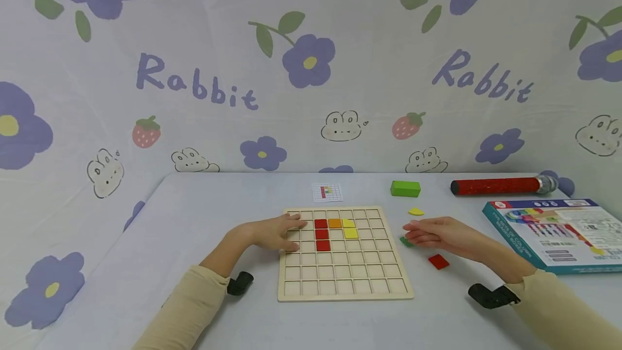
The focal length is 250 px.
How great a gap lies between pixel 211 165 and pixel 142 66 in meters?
0.29

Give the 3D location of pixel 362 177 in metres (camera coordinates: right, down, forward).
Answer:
(0.152, 0.010, 0.685)

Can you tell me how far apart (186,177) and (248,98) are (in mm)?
301

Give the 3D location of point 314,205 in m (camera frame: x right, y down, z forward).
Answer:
(0.019, 0.080, 0.586)

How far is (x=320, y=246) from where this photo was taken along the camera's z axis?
0.49 meters

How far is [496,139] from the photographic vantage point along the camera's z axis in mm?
666

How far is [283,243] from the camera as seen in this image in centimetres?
44.2

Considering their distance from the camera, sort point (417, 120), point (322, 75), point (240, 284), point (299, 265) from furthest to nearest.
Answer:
1. point (417, 120)
2. point (322, 75)
3. point (299, 265)
4. point (240, 284)

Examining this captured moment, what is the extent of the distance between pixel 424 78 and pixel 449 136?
0.636ft

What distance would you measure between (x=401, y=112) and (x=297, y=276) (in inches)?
17.67

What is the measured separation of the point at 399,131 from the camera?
61.0 cm

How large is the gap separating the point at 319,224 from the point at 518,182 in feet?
1.58

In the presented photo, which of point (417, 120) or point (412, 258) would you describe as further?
point (417, 120)

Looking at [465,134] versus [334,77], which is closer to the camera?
[334,77]

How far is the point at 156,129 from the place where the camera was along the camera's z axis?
1.965 ft

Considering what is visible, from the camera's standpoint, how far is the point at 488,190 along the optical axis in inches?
23.74

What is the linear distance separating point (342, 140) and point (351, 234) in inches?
10.05

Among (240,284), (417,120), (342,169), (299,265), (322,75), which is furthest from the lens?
(342,169)

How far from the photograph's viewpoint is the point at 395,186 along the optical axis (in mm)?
603

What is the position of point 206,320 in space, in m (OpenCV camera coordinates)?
(-0.138, 0.225, 0.350)

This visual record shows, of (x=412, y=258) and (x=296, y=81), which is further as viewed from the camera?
(x=296, y=81)

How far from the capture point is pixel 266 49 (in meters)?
0.49

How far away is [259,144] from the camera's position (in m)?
0.64
